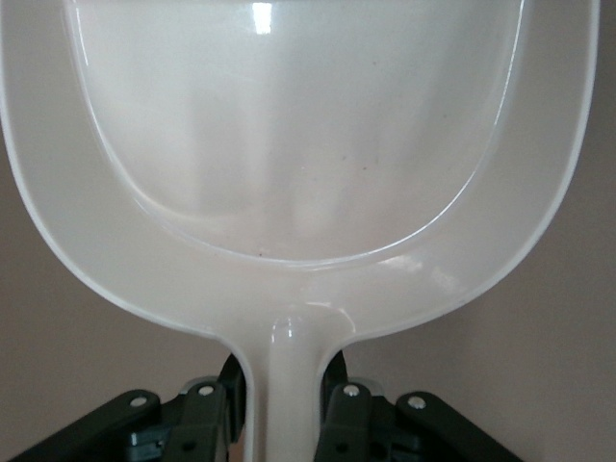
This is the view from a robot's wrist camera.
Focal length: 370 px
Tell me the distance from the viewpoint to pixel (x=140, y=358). Close to 31.7 cm.
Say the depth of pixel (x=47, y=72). Its depth is about 17.2 cm.
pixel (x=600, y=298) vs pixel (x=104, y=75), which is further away Pixel (x=600, y=298) is the farther one.
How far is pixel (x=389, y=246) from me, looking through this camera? Its depth is about 20.7 cm.
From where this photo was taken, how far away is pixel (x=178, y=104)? Around 20.6 cm.
